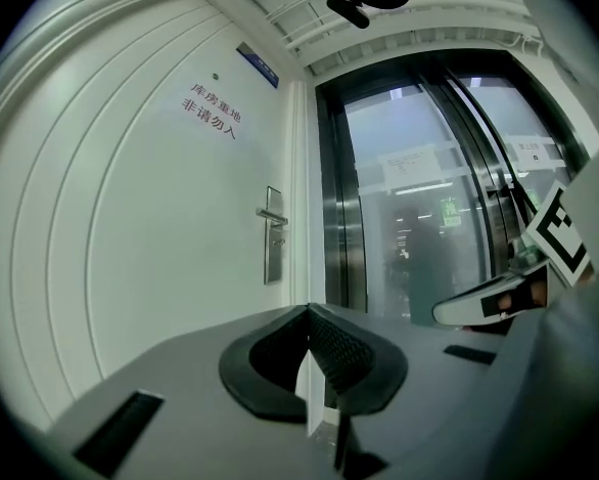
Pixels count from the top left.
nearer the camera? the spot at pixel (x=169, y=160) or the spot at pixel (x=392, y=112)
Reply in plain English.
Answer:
Between the spot at pixel (x=169, y=160) and the spot at pixel (x=392, y=112), the one more in the foreground is the spot at pixel (x=169, y=160).
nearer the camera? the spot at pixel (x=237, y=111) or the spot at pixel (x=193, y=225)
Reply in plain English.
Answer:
Between the spot at pixel (x=237, y=111) and the spot at pixel (x=193, y=225), the one more in the foreground is the spot at pixel (x=193, y=225).
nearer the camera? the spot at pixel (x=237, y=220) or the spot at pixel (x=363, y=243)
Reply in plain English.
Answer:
Between the spot at pixel (x=237, y=220) and the spot at pixel (x=363, y=243), the one more in the foreground is the spot at pixel (x=237, y=220).
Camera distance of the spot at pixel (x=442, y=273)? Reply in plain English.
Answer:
Relative to the camera, the spot at pixel (x=442, y=273) sits at a depth of 0.575 meters.
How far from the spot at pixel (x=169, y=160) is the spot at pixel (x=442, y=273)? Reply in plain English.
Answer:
The spot at pixel (x=442, y=273) and the spot at pixel (x=169, y=160) are 1.072 meters apart.
